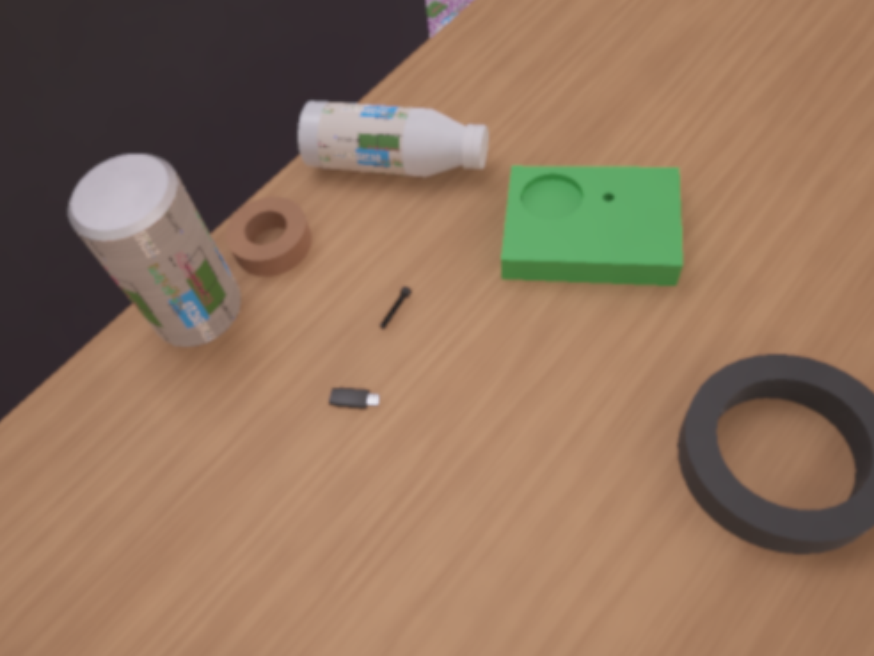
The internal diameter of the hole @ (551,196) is 4 cm.
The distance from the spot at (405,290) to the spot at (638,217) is 16 cm.
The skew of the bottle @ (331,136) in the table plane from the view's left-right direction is 13°.
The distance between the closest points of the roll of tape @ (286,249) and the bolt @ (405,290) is 8 cm.
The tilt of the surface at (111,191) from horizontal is 0°.
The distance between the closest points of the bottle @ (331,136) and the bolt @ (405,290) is 9 cm.
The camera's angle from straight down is 33°.
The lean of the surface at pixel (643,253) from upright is 90°.
